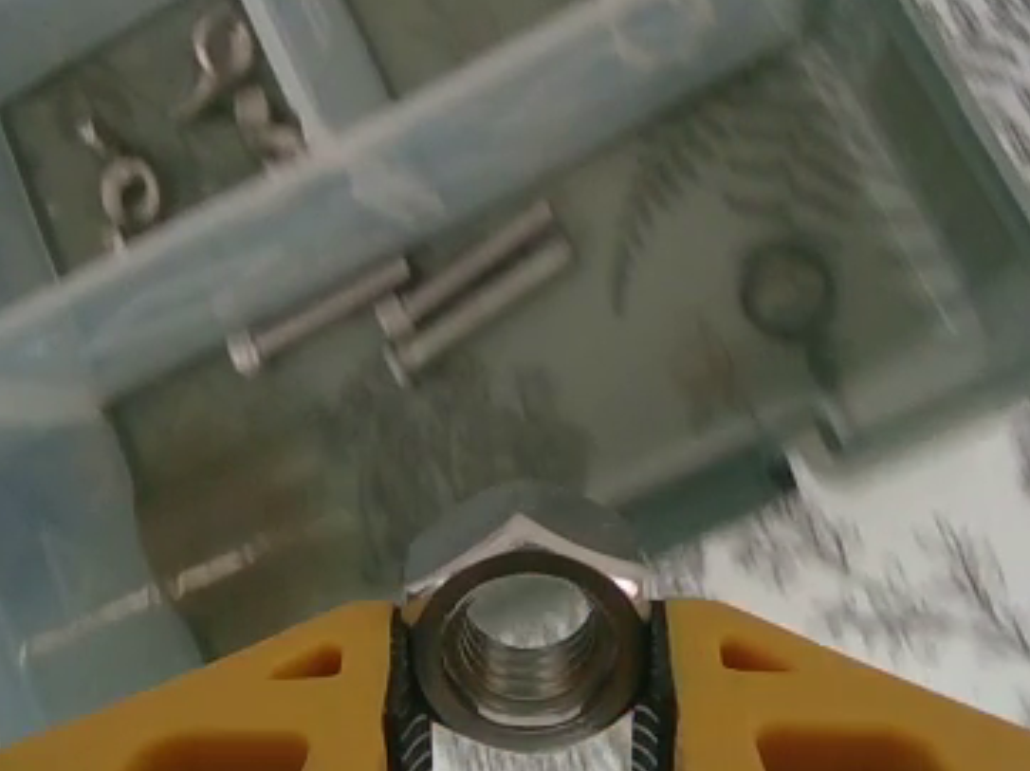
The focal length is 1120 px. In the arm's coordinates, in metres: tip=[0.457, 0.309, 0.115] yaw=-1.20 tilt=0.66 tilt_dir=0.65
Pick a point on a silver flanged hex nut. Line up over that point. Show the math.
Silver flanged hex nut: at (507, 698)
Spot straight below the gripper: (533, 664)
Error right in the picture ≈ 0.000 m
Error up in the picture ≈ -0.001 m
Picture right, in the arm's axes = (cos(yaw), sin(yaw)) = (cos(-1.20), sin(-1.20)) = (0.362, -0.932)
Picture up, in the arm's axes = (-sin(yaw), cos(yaw)) = (0.932, 0.362)
Move = error right · picture right + error up · picture up = 0.000 · (0.362, -0.932) + (-0.001) · (0.932, 0.362) = (-0.001, 0.000) m
Goal = tip + move = (0.457, 0.309) + (-0.001, 0.000) = (0.456, 0.309) m
Length of the move = √((-0.001)² + 0.000²) = 0.001 m
Lined up before the move (within 0.02 m)? 0.001 < 0.02, so yes
